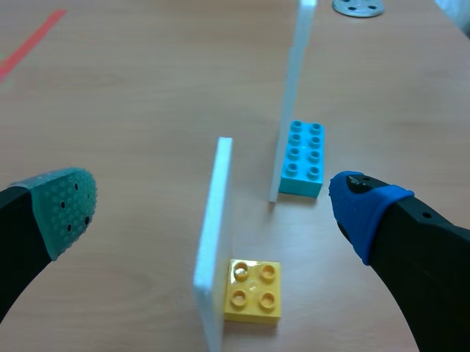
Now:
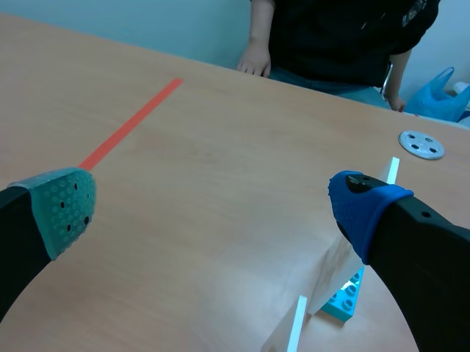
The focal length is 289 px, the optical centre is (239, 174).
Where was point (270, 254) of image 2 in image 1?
[210, 154]
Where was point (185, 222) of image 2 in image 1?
[96, 151]
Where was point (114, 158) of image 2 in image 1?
out of view
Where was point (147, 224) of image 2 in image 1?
[47, 166]
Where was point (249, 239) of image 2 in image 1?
[180, 146]
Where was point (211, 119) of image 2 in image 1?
[110, 39]
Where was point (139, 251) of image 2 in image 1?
hidden
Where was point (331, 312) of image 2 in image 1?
[296, 192]
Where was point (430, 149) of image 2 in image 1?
[369, 6]
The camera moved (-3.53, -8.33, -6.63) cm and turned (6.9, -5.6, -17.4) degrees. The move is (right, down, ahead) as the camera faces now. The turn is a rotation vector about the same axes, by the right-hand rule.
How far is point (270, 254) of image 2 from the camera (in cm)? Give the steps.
Match in image 1: (210, 154)
Lens distortion: small
Corrected for the turn = (210, 154) rotated by (-6.9, 5.6, 17.4) degrees = (240, 185)
Parallax in y = 185 - 254 = -69 px
Pixels from centre = 185 - 174 = 11 px
Depth = (focal length * move down - pixels from centre * move ahead) / parallax = (289 * (-8.33) - 11 * (-6.63)) / (-69) = (-2407.37 - (-72.93)) / (-69) = -2334.44 / (-69) = 33.8 cm
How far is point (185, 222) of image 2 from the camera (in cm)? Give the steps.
Match in image 1: (96, 151)
Lens distortion: small
Corrected for the turn = (96, 151) rotated by (-6.9, 5.6, 17.4) degrees = (138, 150)
Parallax in y = 150 - 222 = -72 px
Pixels from centre = 150 - 174 = -24 px
Depth = (focal length * move down - pixels from centre * move ahead) / parallax = (289 * (-8.33) - (-24) * (-6.63)) / (-72) = (-2407.37 - 159.12) / (-72) = -2566.49 / (-72) = 35.6 cm
